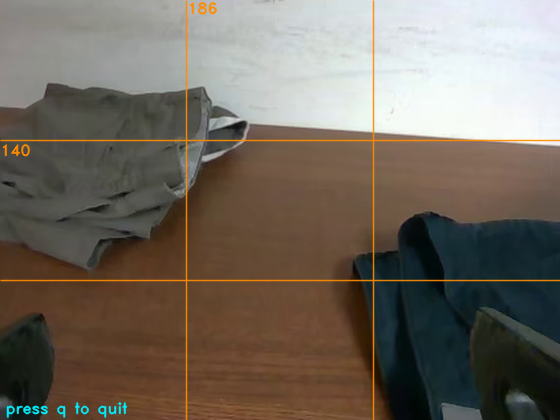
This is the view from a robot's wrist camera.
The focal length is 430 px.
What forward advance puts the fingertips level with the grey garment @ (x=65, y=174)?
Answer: 30.3cm
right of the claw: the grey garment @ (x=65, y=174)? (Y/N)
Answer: N
